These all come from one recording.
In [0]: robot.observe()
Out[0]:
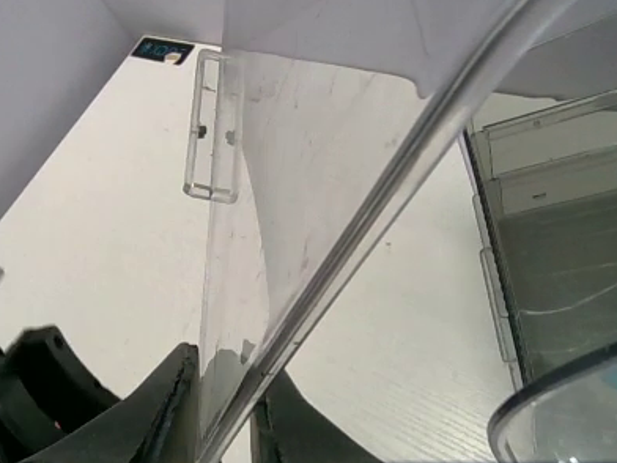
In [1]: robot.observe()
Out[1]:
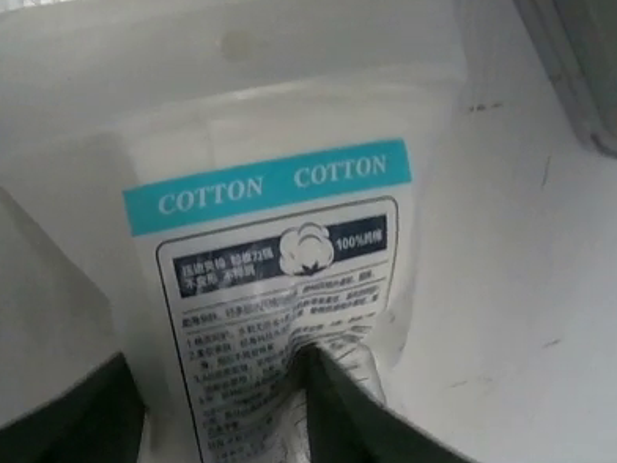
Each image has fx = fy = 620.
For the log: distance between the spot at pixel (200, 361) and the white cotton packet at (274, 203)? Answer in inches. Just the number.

1.6

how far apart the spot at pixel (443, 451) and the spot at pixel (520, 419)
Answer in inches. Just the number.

7.7

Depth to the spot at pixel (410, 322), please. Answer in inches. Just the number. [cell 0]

18.5

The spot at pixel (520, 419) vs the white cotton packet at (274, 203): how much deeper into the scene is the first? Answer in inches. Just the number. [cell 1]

4.7

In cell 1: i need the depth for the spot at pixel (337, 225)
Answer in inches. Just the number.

5.8

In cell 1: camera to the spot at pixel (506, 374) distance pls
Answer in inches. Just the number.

9.6

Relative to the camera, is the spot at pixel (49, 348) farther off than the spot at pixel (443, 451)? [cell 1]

Yes

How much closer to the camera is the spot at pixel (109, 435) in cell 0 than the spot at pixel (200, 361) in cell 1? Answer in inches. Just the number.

2.3

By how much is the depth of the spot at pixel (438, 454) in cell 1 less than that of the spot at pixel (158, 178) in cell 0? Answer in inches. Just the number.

23.6

